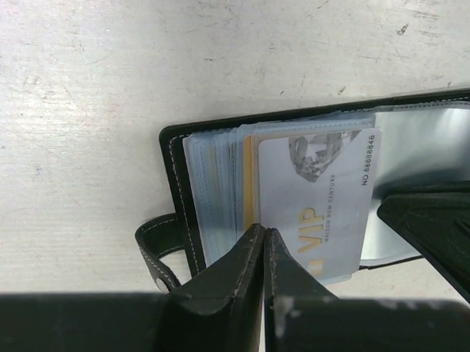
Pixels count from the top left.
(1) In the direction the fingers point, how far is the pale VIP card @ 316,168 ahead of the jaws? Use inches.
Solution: 0.8 inches.
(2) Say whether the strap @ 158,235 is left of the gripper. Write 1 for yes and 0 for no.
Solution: 1
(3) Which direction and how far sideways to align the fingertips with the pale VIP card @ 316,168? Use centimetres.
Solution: Just about 2.2 centimetres to the right.
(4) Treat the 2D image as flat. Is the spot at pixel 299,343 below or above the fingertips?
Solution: In the 2D image, the spot at pixel 299,343 is below the fingertips.
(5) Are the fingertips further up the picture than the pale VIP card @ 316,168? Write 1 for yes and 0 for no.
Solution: 0.
